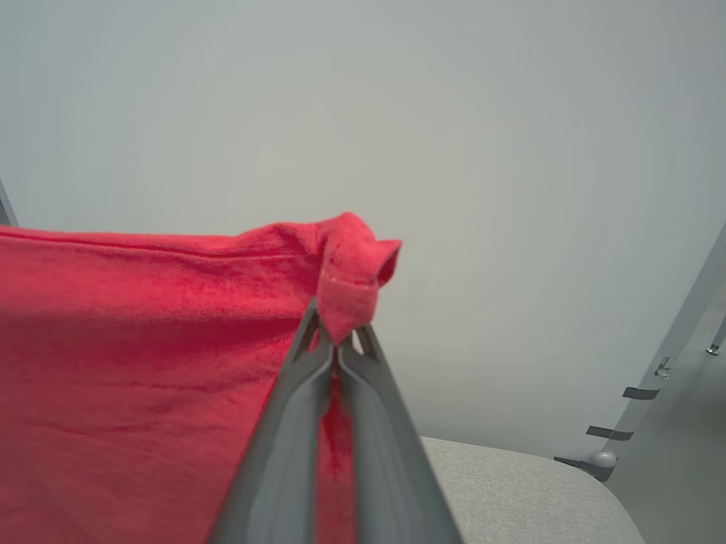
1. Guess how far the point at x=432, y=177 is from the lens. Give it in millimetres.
The camera is 507 millimetres from the point at x=432, y=177.
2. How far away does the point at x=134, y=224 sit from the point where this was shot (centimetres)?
It's about 63.6 centimetres away.
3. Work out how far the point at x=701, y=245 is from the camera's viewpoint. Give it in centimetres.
48.3 centimetres.
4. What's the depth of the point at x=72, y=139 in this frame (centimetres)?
The camera is 57.4 centimetres from the point at x=72, y=139.
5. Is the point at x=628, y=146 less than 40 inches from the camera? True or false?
True
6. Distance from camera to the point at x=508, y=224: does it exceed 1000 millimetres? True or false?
False
